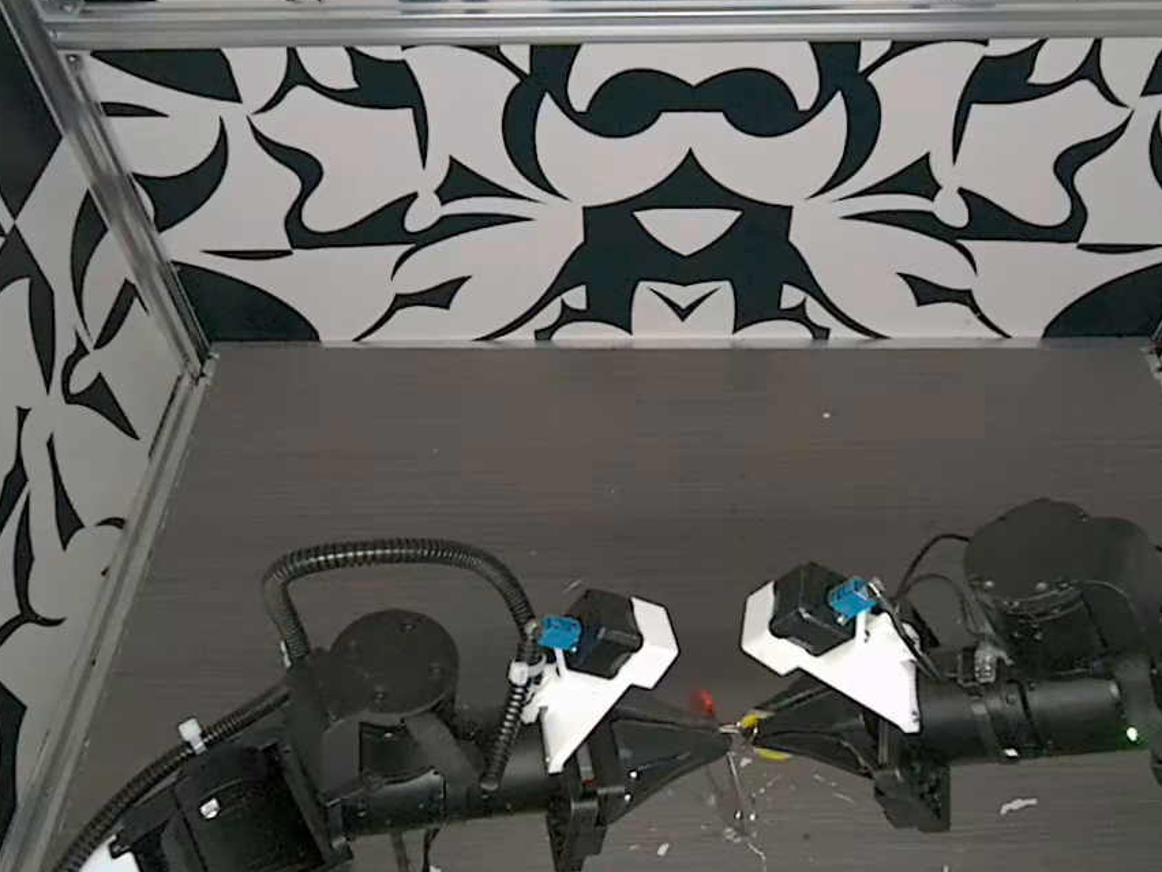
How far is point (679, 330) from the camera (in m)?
1.264
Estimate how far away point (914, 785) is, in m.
0.476
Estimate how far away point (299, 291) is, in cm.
121.2
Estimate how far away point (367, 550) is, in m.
0.386
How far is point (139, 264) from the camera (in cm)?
115.1
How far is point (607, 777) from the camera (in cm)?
50.1
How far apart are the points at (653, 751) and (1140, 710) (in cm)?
22.9
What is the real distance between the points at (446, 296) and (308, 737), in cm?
84.2
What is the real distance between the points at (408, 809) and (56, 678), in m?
0.691
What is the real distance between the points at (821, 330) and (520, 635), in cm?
87.7
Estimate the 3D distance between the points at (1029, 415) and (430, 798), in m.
0.919
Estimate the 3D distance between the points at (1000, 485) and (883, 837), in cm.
42.9
